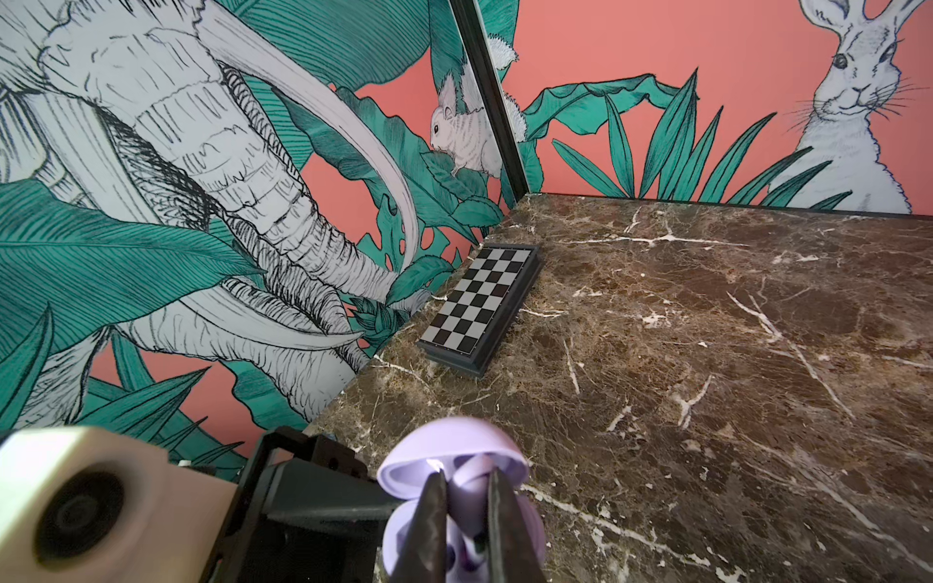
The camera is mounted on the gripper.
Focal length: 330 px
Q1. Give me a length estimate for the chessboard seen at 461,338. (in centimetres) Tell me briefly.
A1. Best guess, 24.7 centimeters.

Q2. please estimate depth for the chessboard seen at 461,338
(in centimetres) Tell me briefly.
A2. Roughly 51.8 centimeters from the viewpoint.

